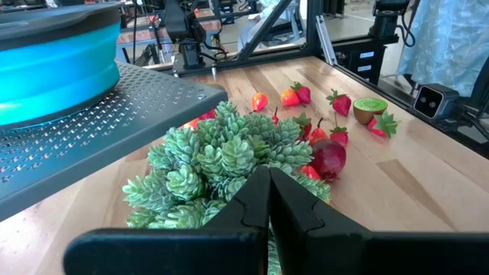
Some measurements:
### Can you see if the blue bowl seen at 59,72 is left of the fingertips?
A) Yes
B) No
A)

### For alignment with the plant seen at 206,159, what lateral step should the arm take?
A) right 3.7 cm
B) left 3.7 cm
B)

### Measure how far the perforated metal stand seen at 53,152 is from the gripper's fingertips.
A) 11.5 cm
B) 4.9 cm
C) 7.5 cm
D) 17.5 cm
D)

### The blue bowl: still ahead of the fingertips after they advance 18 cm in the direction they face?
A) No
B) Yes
A)

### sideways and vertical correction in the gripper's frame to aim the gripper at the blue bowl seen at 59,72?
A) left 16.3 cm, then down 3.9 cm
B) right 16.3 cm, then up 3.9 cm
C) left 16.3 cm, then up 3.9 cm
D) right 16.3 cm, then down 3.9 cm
C)

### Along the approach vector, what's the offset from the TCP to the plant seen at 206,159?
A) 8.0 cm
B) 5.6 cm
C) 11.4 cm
B)

